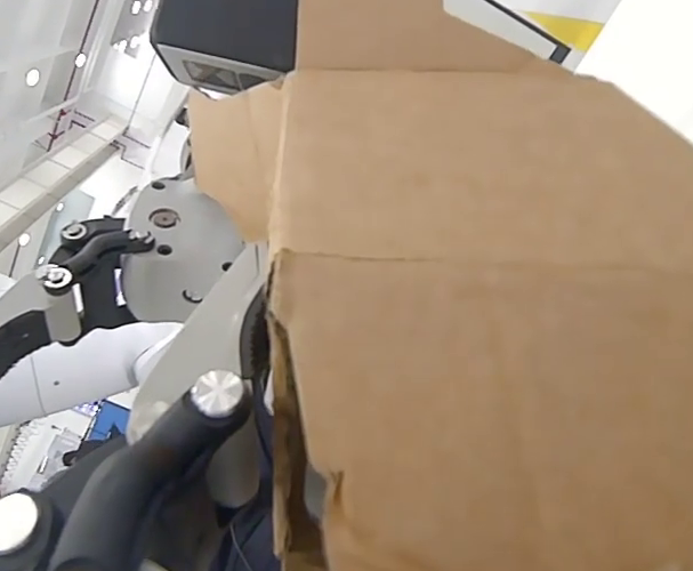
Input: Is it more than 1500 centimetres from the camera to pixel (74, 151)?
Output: Nope.
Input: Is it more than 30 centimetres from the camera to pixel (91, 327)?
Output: Nope.
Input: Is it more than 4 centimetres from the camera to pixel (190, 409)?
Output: Yep.
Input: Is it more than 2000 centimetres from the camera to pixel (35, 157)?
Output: Nope.
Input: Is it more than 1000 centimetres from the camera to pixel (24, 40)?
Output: Nope.
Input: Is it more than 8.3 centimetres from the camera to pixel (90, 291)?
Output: Yep.
